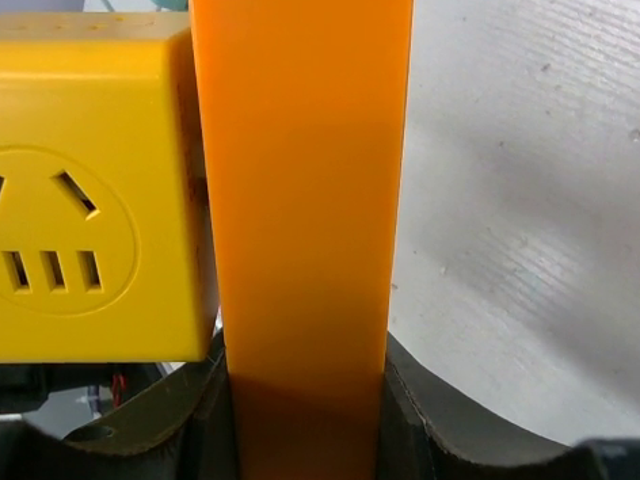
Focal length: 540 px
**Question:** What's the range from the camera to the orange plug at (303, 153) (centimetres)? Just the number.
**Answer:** 8.4

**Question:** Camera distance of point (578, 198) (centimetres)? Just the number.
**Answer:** 19.2

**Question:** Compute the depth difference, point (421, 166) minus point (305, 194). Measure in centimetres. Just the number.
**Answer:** 15.6

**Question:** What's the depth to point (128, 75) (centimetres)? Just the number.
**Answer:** 7.6

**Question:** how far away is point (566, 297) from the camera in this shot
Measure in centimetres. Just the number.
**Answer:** 19.4

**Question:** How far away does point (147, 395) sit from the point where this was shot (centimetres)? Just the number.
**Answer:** 9.0

